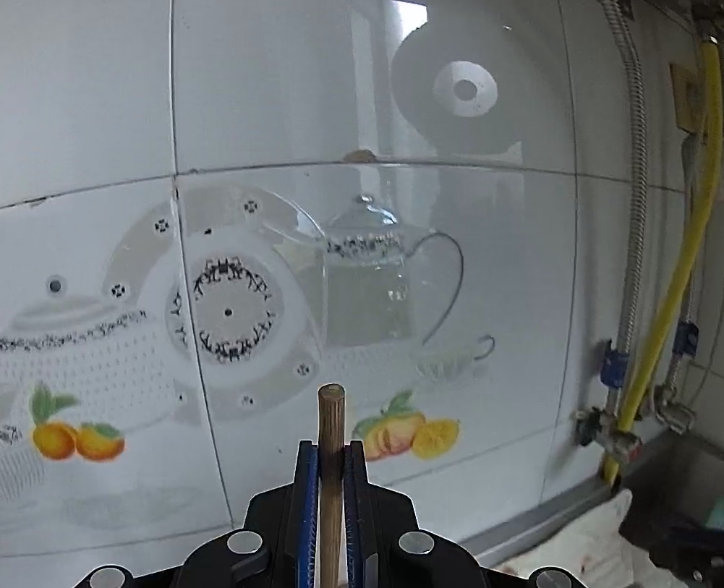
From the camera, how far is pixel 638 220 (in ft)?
1.126

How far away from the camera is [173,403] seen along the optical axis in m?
0.260

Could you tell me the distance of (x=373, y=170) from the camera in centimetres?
28.7

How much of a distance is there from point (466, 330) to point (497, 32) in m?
0.245

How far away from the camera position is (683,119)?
43.0 cm

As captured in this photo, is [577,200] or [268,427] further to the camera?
[577,200]

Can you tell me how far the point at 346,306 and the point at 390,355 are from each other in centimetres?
5.2

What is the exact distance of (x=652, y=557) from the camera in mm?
443

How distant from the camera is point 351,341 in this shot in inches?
11.98

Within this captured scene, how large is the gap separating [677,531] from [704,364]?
0.839 feet

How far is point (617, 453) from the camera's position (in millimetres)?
386

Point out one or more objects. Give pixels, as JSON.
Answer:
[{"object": "wooden chopstick", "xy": [330, 526]}]

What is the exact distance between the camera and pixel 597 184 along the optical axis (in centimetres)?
37.9

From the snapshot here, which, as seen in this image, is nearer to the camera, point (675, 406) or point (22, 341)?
point (22, 341)

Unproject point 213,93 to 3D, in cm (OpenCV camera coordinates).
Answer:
(-8.5, -12.1, 23.7)

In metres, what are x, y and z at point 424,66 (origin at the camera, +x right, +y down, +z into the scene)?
(0.046, -0.163, 0.288)

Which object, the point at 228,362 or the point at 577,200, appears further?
the point at 577,200

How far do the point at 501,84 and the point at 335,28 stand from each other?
139 millimetres
